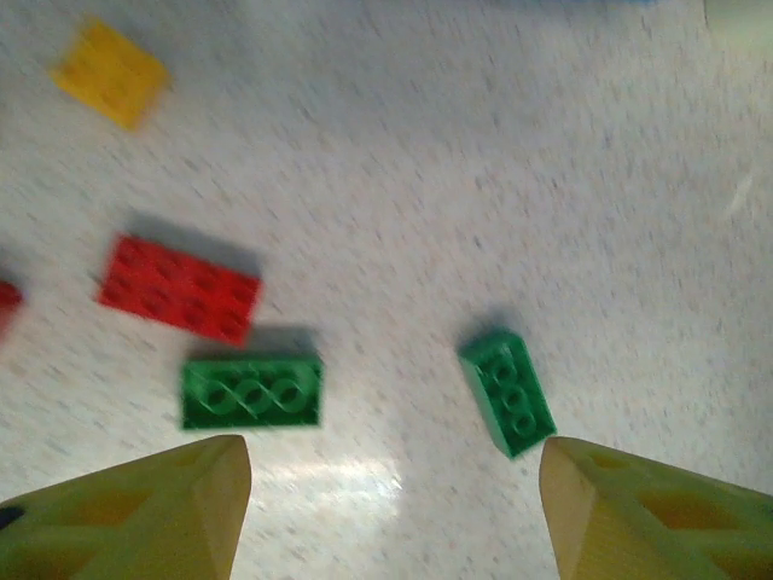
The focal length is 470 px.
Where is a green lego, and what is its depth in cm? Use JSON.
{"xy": [500, 375], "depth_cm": 25.3}
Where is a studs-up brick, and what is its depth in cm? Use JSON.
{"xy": [157, 283], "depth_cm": 20.1}
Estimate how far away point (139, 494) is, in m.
0.07
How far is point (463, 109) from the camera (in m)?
0.25
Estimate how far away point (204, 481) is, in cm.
7.3
